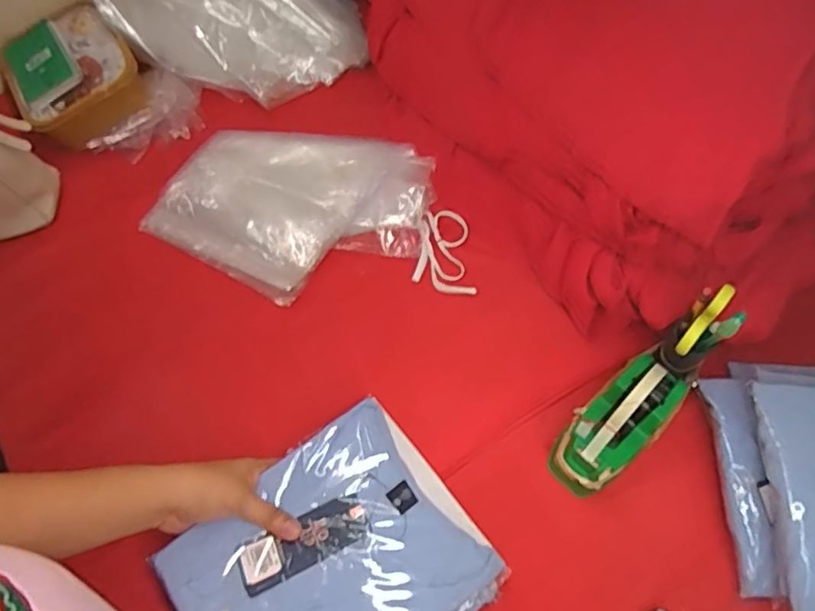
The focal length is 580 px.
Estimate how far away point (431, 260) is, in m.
0.738
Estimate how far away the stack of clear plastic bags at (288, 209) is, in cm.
77.2
